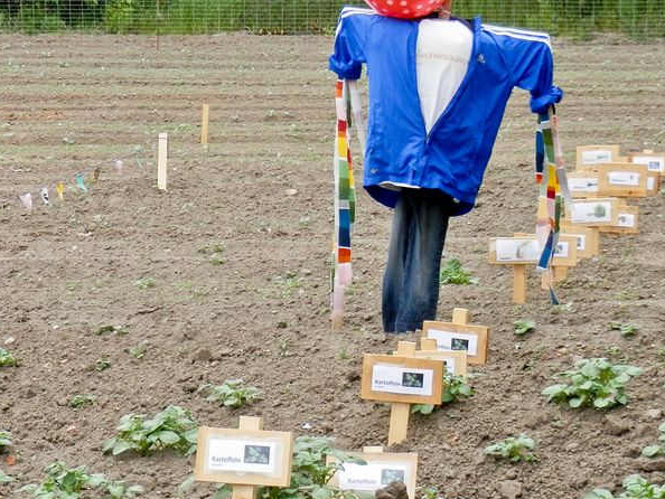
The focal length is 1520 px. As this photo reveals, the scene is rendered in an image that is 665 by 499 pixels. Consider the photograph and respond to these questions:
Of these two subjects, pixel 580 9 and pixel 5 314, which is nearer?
pixel 5 314

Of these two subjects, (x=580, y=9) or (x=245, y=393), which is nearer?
(x=245, y=393)

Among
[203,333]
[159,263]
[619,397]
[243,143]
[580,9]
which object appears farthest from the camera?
[580,9]

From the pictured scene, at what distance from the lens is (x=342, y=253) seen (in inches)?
289

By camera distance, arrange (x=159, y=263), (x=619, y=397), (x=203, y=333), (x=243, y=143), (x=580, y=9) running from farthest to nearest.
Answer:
1. (x=580, y=9)
2. (x=243, y=143)
3. (x=159, y=263)
4. (x=203, y=333)
5. (x=619, y=397)

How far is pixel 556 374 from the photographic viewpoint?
633cm

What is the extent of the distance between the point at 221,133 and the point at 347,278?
8307mm

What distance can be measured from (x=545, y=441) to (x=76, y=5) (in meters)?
19.9

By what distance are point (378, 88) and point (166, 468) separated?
7.06ft

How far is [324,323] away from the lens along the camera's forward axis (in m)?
7.67

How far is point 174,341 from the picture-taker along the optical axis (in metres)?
7.42

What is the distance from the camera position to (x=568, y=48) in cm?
2111

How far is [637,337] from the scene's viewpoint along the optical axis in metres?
6.83

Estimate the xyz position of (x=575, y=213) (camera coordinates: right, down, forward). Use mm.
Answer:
(1406, -209, 8852)

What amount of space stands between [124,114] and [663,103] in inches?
231

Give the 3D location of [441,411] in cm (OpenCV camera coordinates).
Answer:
(43, 64, 604)

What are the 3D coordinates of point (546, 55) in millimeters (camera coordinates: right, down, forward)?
(968, -877, 6940)

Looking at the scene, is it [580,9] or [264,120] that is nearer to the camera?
[264,120]

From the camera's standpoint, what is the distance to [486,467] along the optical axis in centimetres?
553

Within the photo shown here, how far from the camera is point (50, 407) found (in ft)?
21.8

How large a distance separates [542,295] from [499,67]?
1599 mm

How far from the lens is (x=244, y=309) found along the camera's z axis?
7.98 meters

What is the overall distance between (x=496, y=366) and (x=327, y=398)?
0.75 meters
